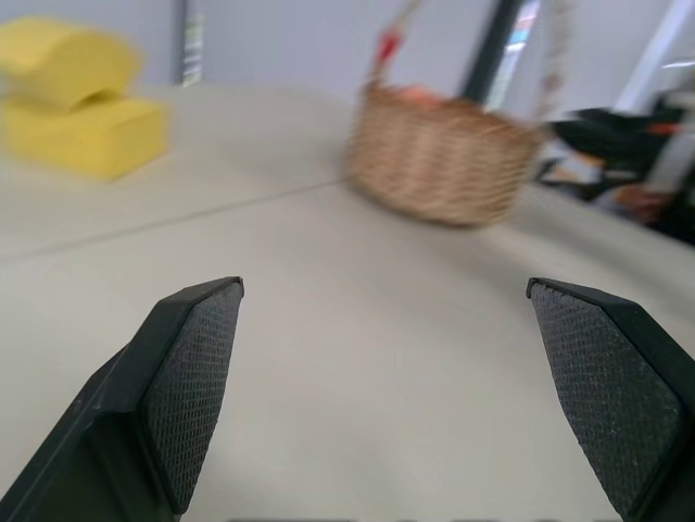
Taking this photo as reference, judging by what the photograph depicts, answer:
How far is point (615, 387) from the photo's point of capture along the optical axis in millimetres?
71

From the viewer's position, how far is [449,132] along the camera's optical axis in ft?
1.216

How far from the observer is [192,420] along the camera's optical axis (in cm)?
7.3

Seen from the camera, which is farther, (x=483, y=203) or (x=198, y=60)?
(x=198, y=60)

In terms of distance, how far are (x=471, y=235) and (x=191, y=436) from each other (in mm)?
391

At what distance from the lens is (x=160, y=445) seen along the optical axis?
6.2 cm

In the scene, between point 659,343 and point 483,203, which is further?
point 483,203

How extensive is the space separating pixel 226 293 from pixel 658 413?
7.9cm

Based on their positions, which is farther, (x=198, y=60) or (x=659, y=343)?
(x=198, y=60)

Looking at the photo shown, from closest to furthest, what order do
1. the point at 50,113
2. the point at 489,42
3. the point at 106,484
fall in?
the point at 106,484 < the point at 50,113 < the point at 489,42

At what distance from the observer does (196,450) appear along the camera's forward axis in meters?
0.074

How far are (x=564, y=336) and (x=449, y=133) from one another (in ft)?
1.025

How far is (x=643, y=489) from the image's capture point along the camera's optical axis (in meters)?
0.065

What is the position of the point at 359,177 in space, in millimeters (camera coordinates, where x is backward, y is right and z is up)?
(-413, 12, 82)

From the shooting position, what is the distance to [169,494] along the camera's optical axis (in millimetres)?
66

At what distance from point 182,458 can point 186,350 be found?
0.017 meters

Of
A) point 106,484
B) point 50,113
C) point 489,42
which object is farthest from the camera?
point 489,42

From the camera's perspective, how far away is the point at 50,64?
1.004 ft

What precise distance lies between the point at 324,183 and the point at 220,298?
37.6 centimetres

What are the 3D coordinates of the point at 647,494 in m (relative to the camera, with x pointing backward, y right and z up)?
(-0.064, 0.045, -0.035)

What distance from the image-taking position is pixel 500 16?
797 mm

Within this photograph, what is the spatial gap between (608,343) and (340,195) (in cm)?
37.5

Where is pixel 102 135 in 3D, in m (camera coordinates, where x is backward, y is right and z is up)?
(-0.334, -0.193, 0.101)
